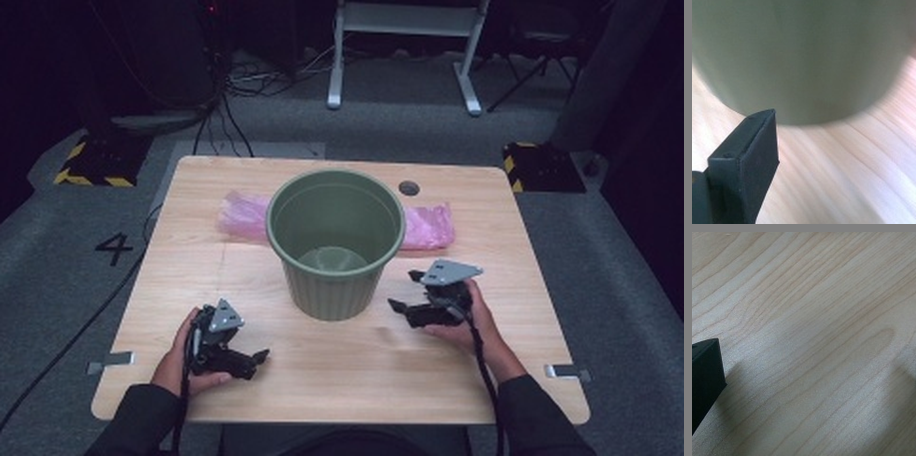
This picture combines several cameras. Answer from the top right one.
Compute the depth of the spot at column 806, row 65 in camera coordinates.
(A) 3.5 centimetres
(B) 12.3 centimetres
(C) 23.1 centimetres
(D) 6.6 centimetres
B
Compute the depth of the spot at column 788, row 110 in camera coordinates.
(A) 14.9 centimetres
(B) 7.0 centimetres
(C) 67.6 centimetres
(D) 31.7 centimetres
A
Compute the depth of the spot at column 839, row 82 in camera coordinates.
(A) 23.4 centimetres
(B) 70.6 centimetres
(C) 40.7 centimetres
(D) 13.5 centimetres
D
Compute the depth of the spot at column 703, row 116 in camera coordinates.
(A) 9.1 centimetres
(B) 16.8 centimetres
B
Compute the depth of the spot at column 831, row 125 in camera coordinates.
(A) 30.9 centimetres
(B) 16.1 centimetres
B
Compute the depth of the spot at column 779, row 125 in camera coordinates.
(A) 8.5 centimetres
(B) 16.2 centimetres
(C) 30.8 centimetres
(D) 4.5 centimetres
B
